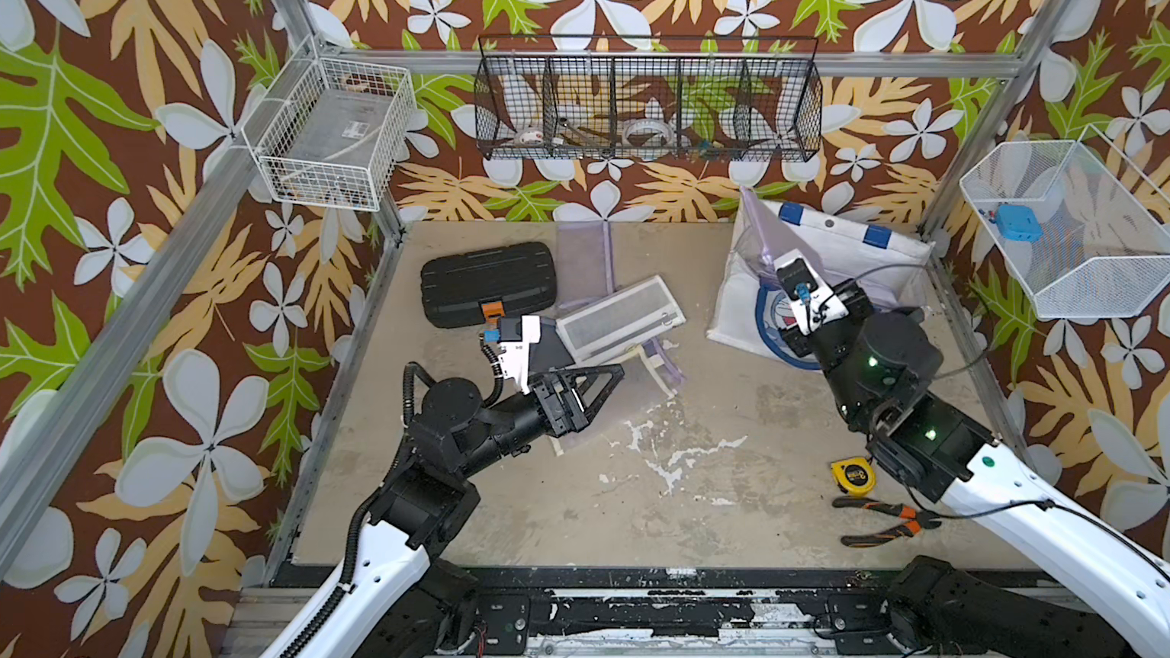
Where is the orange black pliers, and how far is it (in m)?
(911, 521), 0.842 m
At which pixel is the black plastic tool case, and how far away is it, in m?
(494, 284), 1.071 m
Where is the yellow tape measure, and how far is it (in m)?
(848, 480), 0.854 m
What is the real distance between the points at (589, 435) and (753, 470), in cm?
27.4
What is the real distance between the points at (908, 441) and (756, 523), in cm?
40.7
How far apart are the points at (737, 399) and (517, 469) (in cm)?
38.8
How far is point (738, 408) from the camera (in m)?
0.97
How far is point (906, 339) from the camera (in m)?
0.50
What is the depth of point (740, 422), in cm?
94.7
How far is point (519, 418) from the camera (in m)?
0.61
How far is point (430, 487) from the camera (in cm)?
56.0
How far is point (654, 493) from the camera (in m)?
0.87
